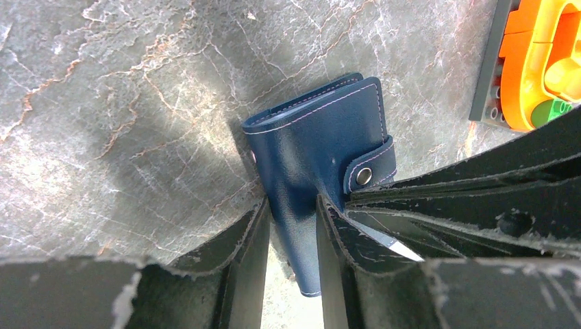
Query: Is the card holder located at column 321, row 142 leftward or rightward of the gripper?
Result: right
Query: hmm, the metal snap located at column 364, row 175... left of my hand or right?
Result: right
Query: Find the depth of the card holder located at column 321, row 142. Give it in inches. Just the number.
Result: 6
